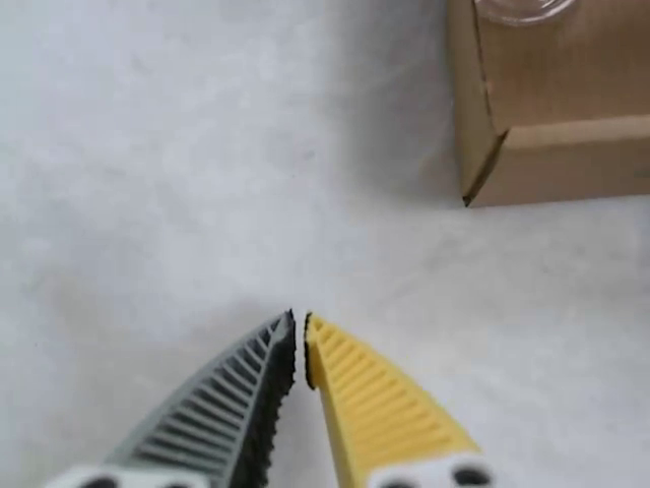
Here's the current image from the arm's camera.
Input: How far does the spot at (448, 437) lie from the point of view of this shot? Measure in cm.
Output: Around 8.7 cm.
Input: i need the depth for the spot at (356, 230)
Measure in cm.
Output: Depth: 14.9 cm.
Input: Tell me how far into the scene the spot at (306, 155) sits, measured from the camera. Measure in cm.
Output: Roughly 15.6 cm.
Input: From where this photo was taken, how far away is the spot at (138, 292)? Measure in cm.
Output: The camera is 15.7 cm from the spot at (138, 292).
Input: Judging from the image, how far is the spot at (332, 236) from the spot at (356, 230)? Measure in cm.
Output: Close to 0.8 cm.
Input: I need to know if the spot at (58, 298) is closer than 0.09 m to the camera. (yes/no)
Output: no
